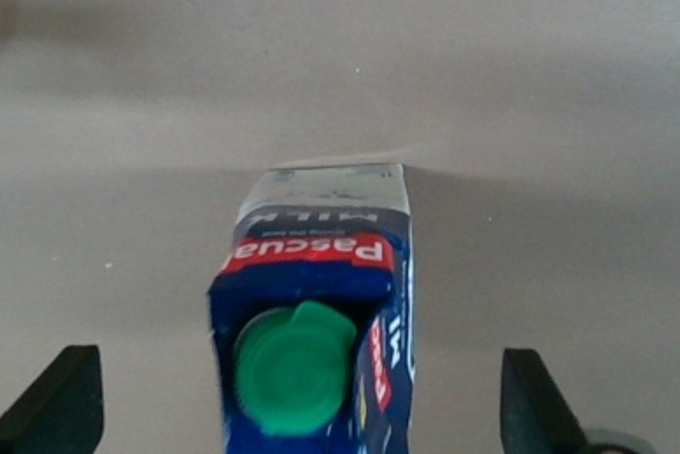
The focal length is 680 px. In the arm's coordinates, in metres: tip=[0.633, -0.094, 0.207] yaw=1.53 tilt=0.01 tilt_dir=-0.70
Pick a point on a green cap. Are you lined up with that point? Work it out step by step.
Green cap: at (290, 367)
Where the gripper would land: (304, 368)
Gap right in the image: about -0.003 m
Gap up in the image: about 0.000 m
Image right, in the arm's axes = (cos(yaw), sin(yaw)) = (cos(1.53), sin(1.53)) = (0.041, 0.999)
Image up, in the arm's axes = (-sin(yaw), cos(yaw)) = (-0.999, 0.041)
Move = gap right * image right + gap up * image up = -0.003 * (0.041, 0.999) + 0.000 * (-0.999, 0.041) = (0.000, -0.003) m
Goal = tip + move = (0.633, -0.094) + (0.000, -0.003) = (0.633, -0.097) m
Distance to move = sqrt(0.000^2 + (-0.003)^2) = 0.003 m
Lined up (within 0.02 m)? 0.003 < 0.02, so yes
